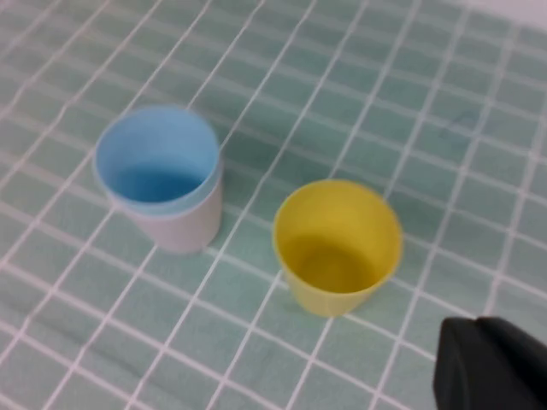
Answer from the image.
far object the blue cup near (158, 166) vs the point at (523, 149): point at (523, 149)
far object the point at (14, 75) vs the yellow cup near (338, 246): point at (14, 75)
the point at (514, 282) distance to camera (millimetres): 390
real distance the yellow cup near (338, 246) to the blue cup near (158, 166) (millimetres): 141
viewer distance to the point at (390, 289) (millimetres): 385
